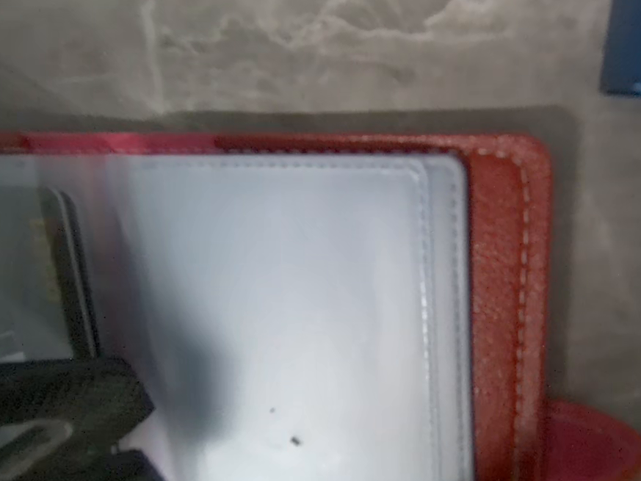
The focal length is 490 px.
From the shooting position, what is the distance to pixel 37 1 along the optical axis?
0.377 feet

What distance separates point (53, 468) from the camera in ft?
0.337

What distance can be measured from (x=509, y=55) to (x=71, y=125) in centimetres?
8.8

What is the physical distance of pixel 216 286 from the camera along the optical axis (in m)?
0.100

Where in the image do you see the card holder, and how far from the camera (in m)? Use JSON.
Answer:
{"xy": [504, 261], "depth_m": 0.075}

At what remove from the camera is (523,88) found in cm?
7.1

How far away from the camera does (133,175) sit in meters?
0.103

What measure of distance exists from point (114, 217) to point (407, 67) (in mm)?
62

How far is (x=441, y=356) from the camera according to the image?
0.081 m

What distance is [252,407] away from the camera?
101 millimetres

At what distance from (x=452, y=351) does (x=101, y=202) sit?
7.1 centimetres

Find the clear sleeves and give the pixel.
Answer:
(297, 323)

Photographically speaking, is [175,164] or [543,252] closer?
[543,252]

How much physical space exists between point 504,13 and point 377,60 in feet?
0.069

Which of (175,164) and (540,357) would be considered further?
(175,164)

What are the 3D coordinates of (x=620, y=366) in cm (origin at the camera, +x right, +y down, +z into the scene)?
(4.9, 1.9, 7.0)

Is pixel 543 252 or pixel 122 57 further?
pixel 122 57

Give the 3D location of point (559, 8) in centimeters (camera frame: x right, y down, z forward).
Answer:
(3.4, -3.1, 6.7)

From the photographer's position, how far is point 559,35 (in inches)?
2.67
